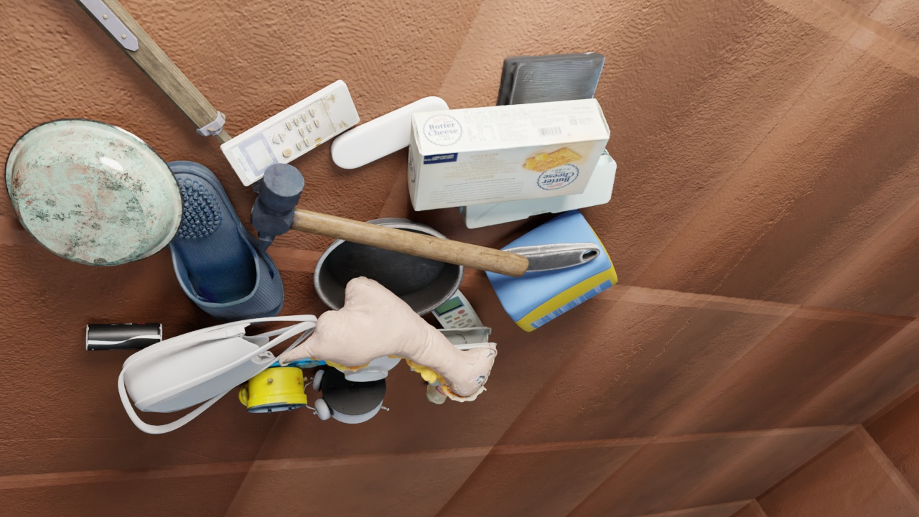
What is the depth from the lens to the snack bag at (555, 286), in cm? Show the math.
Edge pixels: (499, 301), (602, 242)
Actual span across the line of sight ≈ 17.1 cm
Span in pixels = sqrt((602 - 499)^2 + (301 - 242)^2) = 119 px
Focal length ≈ 660 px
Distance from the camera = focal length * actual span / span in pixels = 660 * 17.1 / 119 = 94.8 cm
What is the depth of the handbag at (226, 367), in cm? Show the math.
Edge pixels: (125, 410), (313, 315)
Actual span across the line of sight ≈ 25.6 cm
Span in pixels = sqrt((313 - 125)^2 + (410 - 315)^2) = 211 px
Distance from the camera = focal length * actual span / span in pixels = 660 * 25.6 / 211 = 80.1 cm
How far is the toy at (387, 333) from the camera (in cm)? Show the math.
Edge pixels: (317, 319), (496, 357)
Actual span across the line of sight ≈ 23.9 cm
Span in pixels = sqrt((496 - 317)^2 + (357 - 319)^2) = 183 px
Distance from the camera = focal length * actual span / span in pixels = 660 * 23.9 / 183 = 86.2 cm
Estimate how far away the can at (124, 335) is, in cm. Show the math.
Edge pixels: (85, 337), (162, 336)
Actual span across the line of sight ≈ 9.3 cm
Span in pixels = sqrt((162 - 85)^2 + (337 - 336)^2) = 77 px
Distance from the camera = focal length * actual span / span in pixels = 660 * 9.3 / 77 = 79.7 cm
